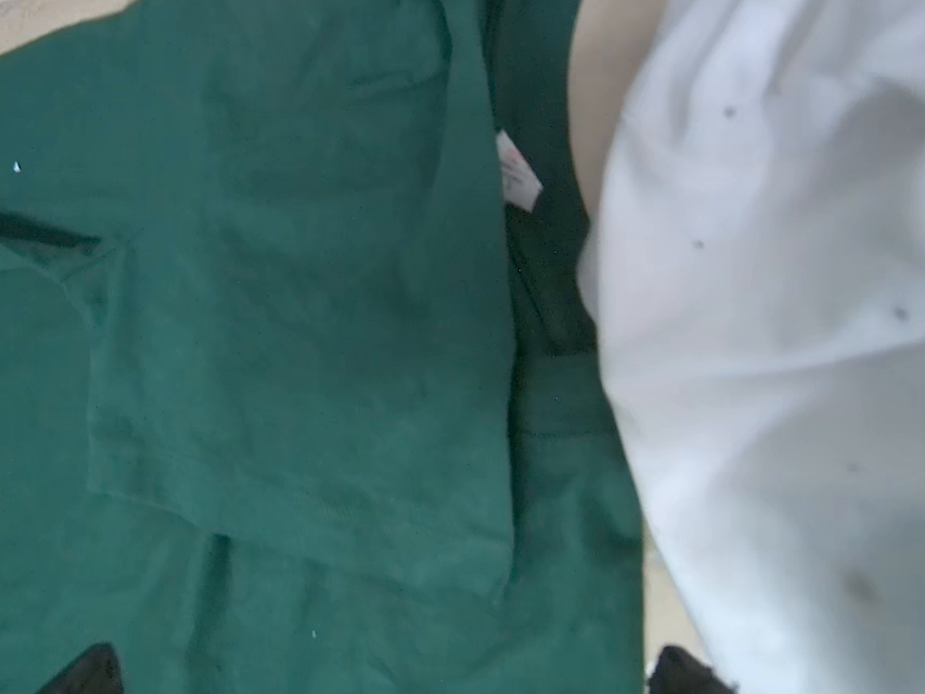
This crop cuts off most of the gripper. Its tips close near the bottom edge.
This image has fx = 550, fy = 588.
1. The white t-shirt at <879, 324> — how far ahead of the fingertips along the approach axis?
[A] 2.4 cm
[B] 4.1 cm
B
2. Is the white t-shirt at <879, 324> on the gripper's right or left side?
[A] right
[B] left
A
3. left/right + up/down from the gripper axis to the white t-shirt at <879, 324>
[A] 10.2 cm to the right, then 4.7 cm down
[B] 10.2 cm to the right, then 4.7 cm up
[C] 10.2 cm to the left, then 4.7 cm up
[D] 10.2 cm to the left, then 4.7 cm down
B
